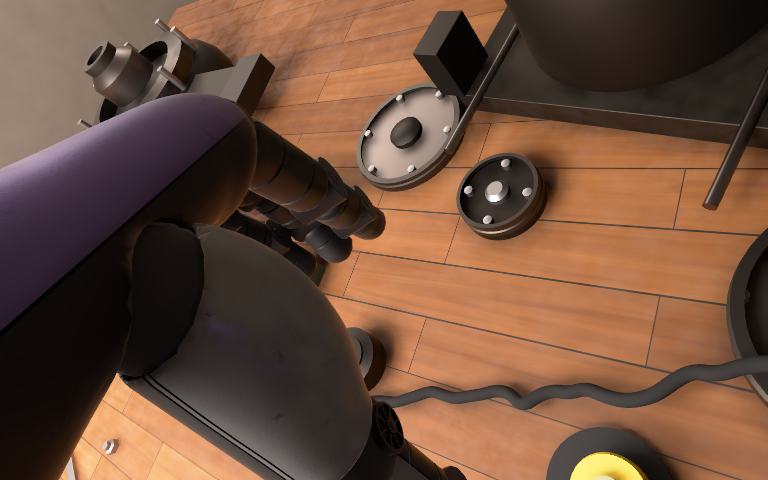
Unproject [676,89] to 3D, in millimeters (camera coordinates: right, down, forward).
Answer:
(432, -222, 758)

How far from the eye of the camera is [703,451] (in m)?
0.598

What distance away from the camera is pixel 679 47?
705 mm

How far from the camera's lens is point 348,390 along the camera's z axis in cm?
14.9

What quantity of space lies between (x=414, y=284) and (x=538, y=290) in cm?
22.9

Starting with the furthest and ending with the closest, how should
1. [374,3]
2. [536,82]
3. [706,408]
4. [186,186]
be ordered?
[374,3], [536,82], [706,408], [186,186]

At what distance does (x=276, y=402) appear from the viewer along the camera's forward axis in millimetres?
132

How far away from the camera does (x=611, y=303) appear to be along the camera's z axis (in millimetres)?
727

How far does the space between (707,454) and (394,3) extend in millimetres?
1224

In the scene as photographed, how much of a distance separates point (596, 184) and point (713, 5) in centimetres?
27.9

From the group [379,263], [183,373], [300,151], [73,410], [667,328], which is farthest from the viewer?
[379,263]

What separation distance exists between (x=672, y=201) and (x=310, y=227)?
615 mm

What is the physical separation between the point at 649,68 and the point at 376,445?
76.4 cm

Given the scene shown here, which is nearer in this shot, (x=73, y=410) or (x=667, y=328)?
(x=73, y=410)

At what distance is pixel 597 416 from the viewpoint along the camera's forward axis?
67.5 cm

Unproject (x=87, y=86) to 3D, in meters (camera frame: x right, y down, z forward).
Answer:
(-1.981, -1.026, 3.436)

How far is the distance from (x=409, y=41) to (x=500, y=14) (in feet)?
0.781

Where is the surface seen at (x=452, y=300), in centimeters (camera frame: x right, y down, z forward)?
(11.6, 10.3, 87.4)

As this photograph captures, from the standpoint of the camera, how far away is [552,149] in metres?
0.894

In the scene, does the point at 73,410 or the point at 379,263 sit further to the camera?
the point at 379,263

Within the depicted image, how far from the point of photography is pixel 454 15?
0.930 m

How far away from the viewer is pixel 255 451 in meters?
0.138

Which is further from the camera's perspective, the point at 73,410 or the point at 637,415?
the point at 637,415
